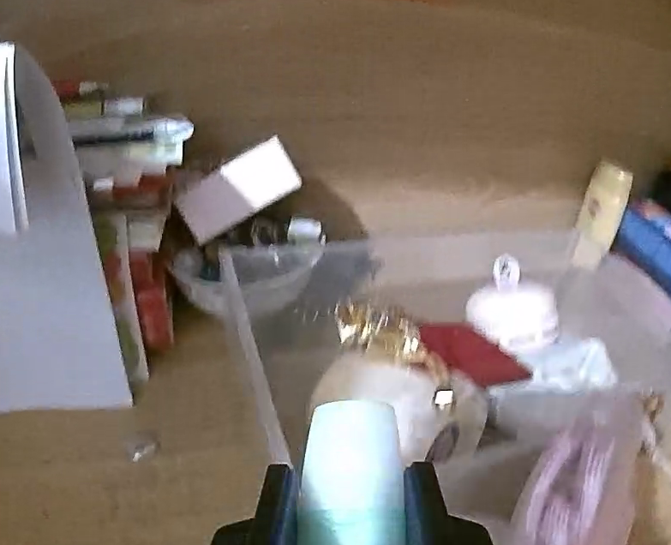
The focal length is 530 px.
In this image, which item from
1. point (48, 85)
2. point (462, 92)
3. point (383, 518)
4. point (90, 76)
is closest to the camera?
point (383, 518)

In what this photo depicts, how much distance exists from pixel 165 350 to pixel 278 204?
0.132 metres

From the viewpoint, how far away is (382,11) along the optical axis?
1.094 feet

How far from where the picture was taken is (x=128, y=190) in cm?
22.7

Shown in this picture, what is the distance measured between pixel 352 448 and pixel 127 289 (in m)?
0.203

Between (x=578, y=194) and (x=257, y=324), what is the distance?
13.02 inches

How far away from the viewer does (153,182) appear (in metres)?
0.238

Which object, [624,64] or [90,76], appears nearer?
[90,76]

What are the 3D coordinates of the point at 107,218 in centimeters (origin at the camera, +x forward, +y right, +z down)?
(25.4, -11.8, -3.0)

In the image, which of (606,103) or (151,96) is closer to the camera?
(151,96)

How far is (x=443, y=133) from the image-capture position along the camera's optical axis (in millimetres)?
397

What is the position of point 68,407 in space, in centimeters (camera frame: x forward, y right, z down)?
(27.6, -16.0, 7.6)

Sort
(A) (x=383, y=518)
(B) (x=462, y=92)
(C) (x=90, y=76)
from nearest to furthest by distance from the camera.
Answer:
1. (A) (x=383, y=518)
2. (C) (x=90, y=76)
3. (B) (x=462, y=92)

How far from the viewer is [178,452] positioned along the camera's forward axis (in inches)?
10.22

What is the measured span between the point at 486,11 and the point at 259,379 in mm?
314

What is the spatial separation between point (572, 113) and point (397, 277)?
0.774 feet

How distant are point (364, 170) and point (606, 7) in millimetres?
257

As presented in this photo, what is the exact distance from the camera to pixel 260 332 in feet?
1.062

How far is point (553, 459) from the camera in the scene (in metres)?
0.165

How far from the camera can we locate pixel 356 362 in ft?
0.795

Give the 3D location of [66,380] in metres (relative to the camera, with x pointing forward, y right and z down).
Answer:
(0.266, -0.154, 0.057)

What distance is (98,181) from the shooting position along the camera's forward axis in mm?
221

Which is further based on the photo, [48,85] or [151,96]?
[151,96]
